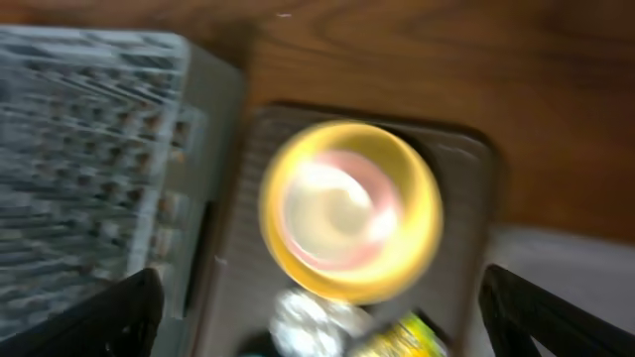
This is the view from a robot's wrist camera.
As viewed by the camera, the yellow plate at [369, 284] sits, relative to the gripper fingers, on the right.
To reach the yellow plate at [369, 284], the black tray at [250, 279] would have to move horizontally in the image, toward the right.
